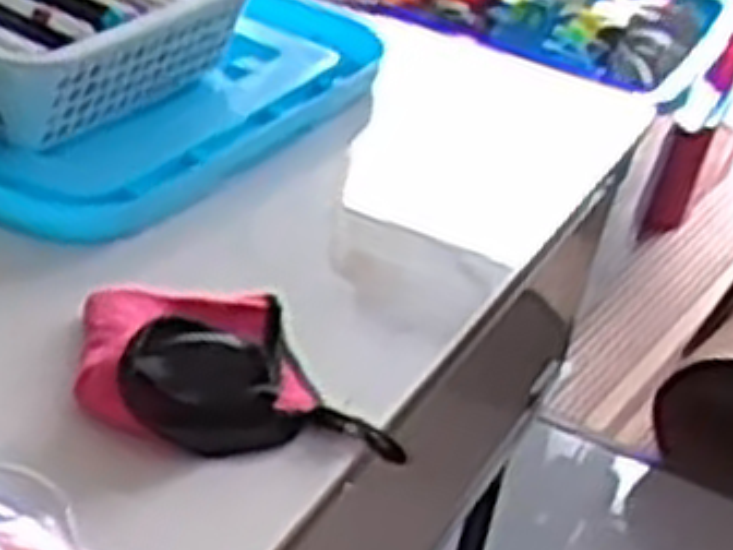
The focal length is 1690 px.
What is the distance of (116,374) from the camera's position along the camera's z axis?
0.750m

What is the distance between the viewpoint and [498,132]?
5.040 ft

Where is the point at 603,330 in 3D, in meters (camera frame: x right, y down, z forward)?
(0.246, 0.059, 1.794)

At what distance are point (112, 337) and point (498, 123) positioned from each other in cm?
77.8

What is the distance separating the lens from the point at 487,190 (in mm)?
1639

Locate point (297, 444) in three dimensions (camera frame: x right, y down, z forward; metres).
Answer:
(-0.032, 0.078, 0.774)

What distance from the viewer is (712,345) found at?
1.559 m

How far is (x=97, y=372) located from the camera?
0.757 m

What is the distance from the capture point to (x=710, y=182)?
2.102 meters

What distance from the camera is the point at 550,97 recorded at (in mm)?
1490

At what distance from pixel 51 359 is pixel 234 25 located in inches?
15.82

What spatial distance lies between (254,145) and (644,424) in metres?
0.685

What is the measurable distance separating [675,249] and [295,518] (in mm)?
1245

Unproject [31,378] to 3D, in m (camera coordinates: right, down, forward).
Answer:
(-0.158, 0.049, 0.789)

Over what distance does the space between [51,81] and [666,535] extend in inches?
33.02

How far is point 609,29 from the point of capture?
1.695m

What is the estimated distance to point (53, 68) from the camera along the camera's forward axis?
0.932 meters
